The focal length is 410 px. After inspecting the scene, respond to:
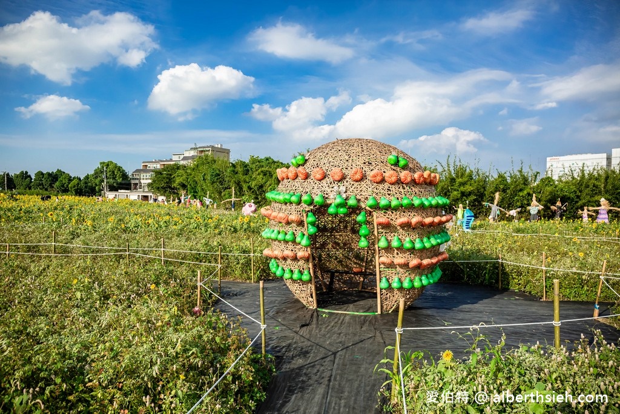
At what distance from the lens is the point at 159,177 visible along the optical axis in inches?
2130

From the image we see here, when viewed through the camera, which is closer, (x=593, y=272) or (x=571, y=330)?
(x=571, y=330)

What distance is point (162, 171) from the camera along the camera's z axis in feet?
182

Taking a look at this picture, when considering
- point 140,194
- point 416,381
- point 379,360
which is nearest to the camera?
point 416,381

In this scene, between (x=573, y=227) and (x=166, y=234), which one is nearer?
(x=166, y=234)

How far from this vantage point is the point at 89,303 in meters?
6.05

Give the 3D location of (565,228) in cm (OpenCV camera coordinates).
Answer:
(971, 81, 1559)

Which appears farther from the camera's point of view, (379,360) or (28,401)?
(379,360)

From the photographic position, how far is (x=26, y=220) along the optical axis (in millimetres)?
14742

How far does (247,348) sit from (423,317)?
3.64 metres

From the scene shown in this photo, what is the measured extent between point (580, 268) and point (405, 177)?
4.72 m

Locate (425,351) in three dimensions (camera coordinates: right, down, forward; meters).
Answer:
(1.58, 1.97, 5.57)

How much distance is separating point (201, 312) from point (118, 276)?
252 cm

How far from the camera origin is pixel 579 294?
809 cm

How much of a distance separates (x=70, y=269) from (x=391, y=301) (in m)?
6.14

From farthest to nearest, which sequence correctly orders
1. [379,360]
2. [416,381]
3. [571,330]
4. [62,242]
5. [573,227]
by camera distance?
1. [573,227]
2. [62,242]
3. [571,330]
4. [379,360]
5. [416,381]

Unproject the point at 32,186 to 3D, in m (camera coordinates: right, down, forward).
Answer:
(-45.11, -3.25, 66.62)

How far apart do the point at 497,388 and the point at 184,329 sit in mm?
3260

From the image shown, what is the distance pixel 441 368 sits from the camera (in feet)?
13.2

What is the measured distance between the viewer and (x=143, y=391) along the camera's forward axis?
12.7ft

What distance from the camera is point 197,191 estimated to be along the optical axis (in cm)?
4250

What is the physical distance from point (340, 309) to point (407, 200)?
2.34 m

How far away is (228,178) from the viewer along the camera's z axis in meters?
32.8
